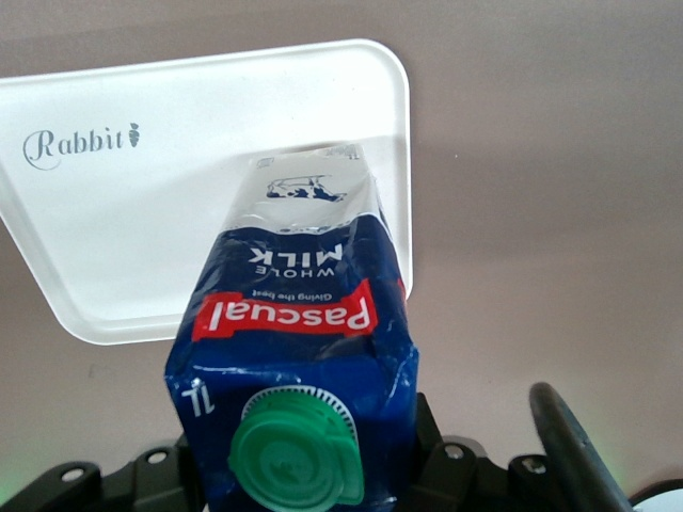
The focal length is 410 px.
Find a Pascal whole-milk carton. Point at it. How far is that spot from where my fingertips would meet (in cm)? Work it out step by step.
Where the fingertips would meet: at (316, 407), depth: about 16.4 cm
Pascal whole-milk carton: at (304, 353), depth: about 10.0 cm
Forward = object depth - fingertip depth = 10.0 - 16.4 = -6.4 cm
Right of the fingertips: about 0.1 cm
Down from the fingertips: about -3.7 cm
Total distance = sqrt(forward^2 + right^2 + down^2) = sqrt((-6.4)^2 + 0.1^2 + (-3.7)^2) = 7.4 cm
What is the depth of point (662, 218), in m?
0.344
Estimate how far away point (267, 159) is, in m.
0.282
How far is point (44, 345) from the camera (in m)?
0.388
